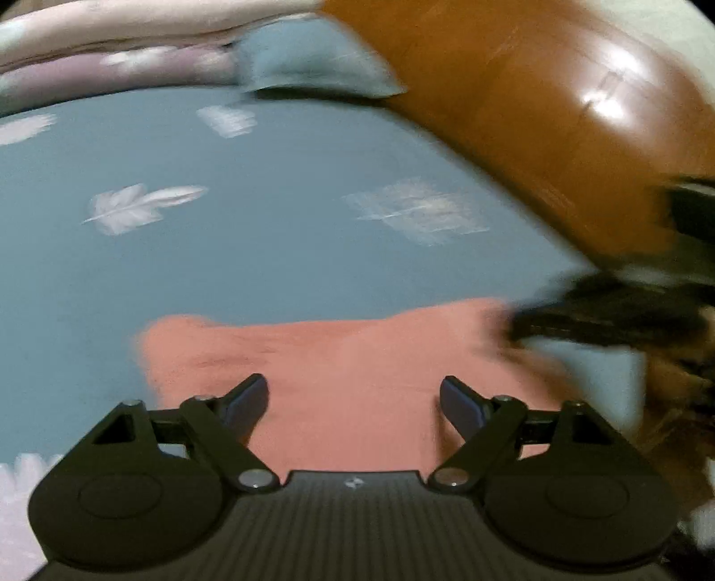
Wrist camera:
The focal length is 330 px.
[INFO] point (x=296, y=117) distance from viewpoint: 56 cm.
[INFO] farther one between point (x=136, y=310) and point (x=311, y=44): Point (x=311, y=44).
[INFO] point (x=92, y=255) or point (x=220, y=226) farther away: Point (x=220, y=226).
